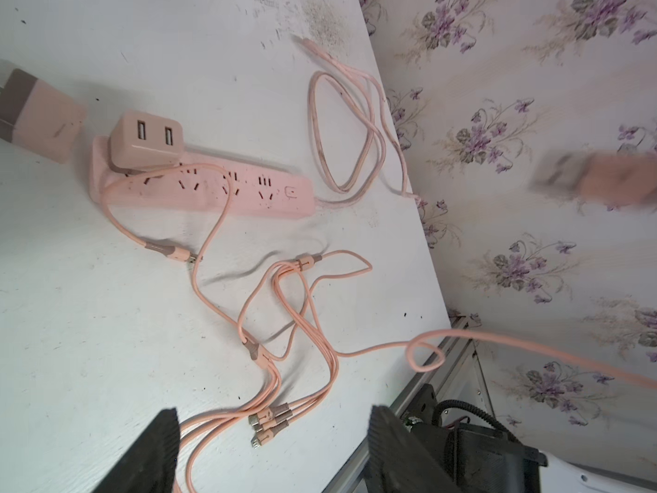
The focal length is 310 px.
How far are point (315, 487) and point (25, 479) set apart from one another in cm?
26.9

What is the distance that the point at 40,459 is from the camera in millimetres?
173

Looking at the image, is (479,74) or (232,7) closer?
(232,7)

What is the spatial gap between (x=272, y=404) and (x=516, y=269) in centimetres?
53.5

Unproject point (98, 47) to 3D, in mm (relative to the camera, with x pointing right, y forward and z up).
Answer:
(-195, 238, 159)

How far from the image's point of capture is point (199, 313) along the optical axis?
27.0 centimetres

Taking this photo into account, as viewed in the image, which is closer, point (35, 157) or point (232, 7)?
point (35, 157)

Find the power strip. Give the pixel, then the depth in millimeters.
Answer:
(212, 188), 269 millimeters

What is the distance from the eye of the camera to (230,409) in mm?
280

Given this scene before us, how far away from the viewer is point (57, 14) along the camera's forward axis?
0.713 ft

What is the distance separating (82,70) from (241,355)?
0.27m

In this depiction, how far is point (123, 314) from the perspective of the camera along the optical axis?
0.730ft

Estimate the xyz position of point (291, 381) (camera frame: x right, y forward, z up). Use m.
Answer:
(-0.042, 0.339, -0.138)

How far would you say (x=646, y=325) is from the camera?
57.4 cm

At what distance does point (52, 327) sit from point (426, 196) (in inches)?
26.34

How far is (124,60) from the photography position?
253 mm

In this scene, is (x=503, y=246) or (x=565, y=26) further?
(x=503, y=246)

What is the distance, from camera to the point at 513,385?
0.71 meters
